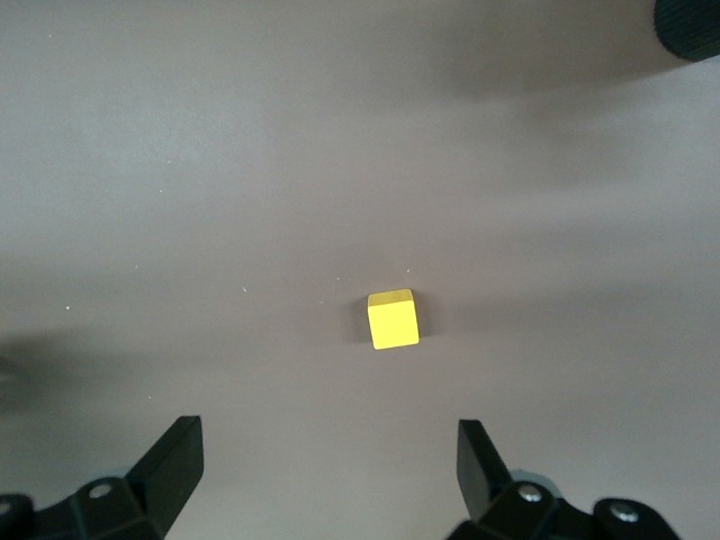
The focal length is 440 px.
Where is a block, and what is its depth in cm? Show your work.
Pixel: (393, 318)
Edge pixels: (388, 292), (397, 346)
Apparent span = √((397 − 388)² + (346 − 292)²) = 55 px
Physical span ≈ 6.1 cm
Depth = focal length × physical span ÷ apparent span = 440 × 6.1 ÷ 55 = 48.8 cm
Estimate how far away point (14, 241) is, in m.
0.50
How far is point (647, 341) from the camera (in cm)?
50.2
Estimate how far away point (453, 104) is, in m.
0.45
